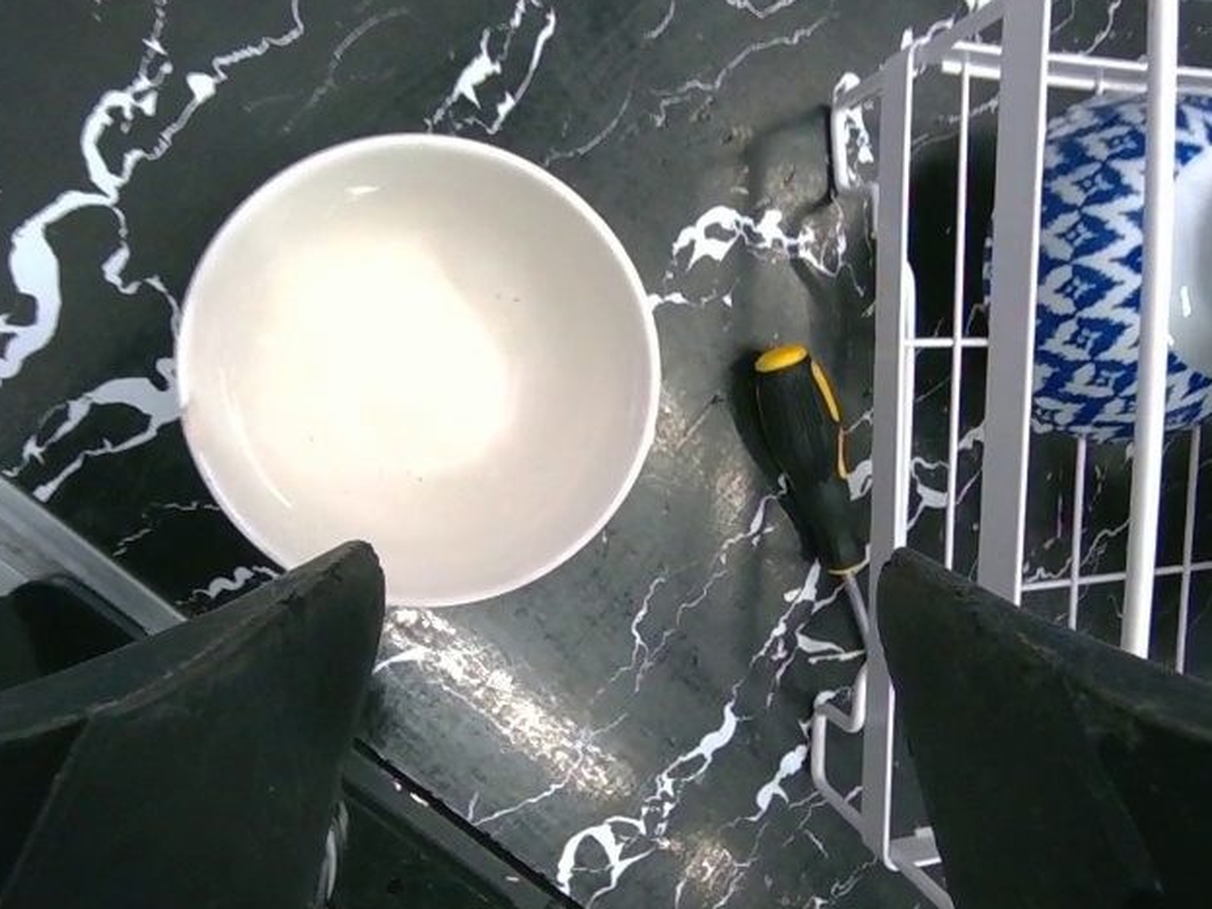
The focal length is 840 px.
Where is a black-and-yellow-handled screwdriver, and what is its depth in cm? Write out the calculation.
Location: (802, 427)
Opposite edges: (779, 347), (844, 575)
Apparent size = √((844 − 779)² + (575 − 347)²) = 237 px
Actual size ≈ 8.6 cm
Depth = focal length × actual size ÷ apparent size = 840 × 8.6 ÷ 237 = 30.5 cm
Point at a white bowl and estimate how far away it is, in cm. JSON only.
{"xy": [417, 361], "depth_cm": 25.7}
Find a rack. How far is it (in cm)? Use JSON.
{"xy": [1030, 69], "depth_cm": 19.5}
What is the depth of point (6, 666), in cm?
24.1
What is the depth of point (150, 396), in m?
0.247
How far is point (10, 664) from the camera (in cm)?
24.1
